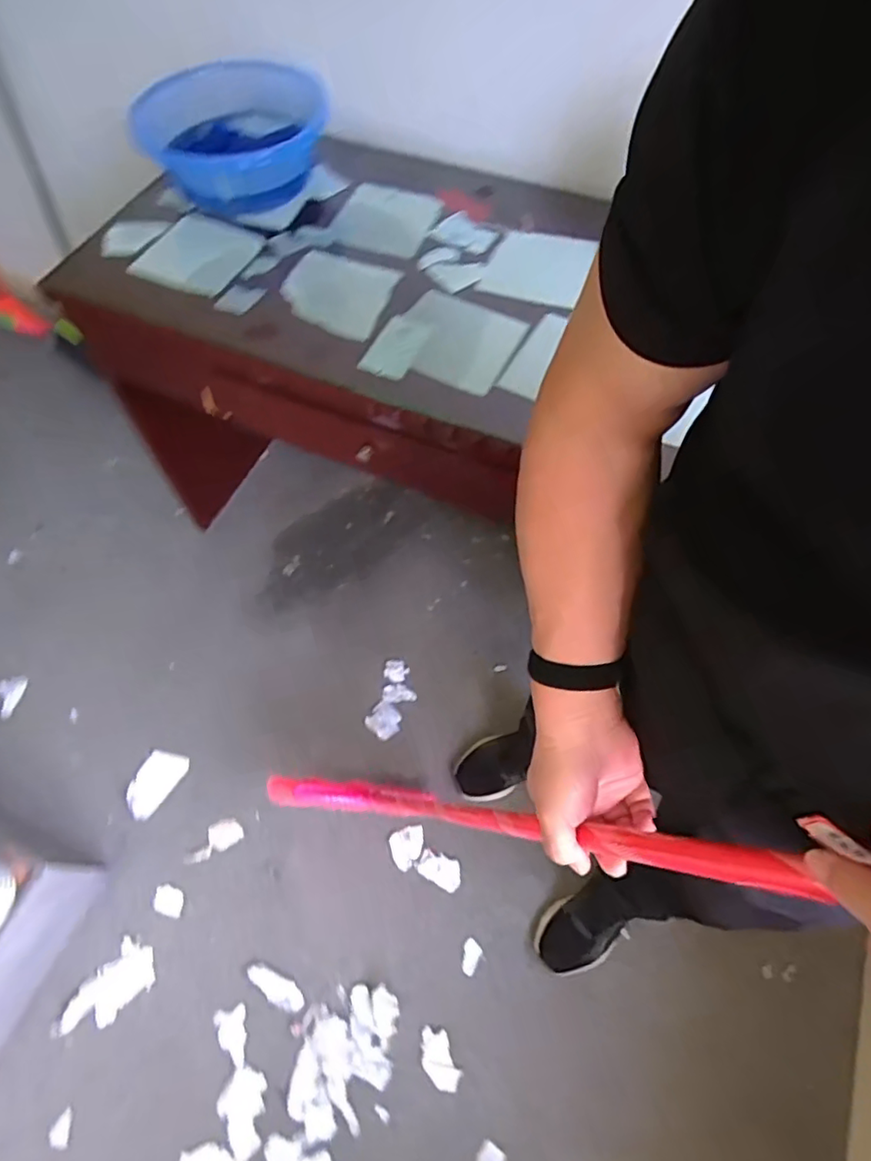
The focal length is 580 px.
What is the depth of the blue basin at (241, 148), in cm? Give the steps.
Opposite edges: (128, 119), (328, 119)
Real size: about 35.8 cm
Apparent size = 328 - 128 = 200 px
Depth = focal length * real size / apparent size = 580 * 35.8 / 200 = 103.8 cm
